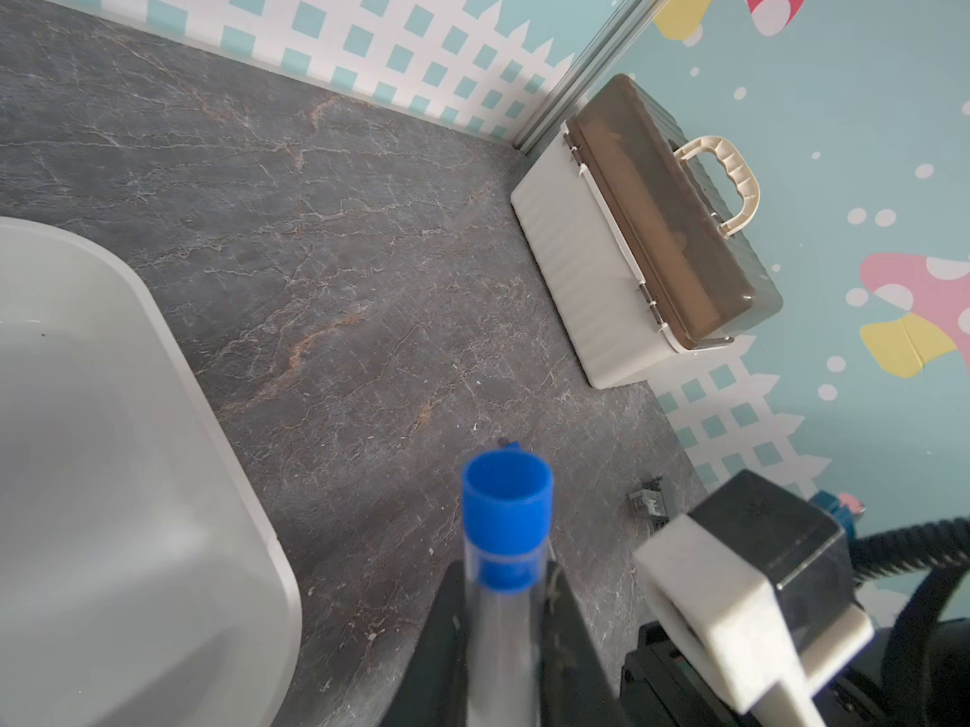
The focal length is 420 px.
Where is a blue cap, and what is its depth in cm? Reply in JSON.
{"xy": [509, 478], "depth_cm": 6.9}
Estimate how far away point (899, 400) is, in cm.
51.2
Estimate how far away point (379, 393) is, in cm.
34.8
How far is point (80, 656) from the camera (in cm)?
18.8
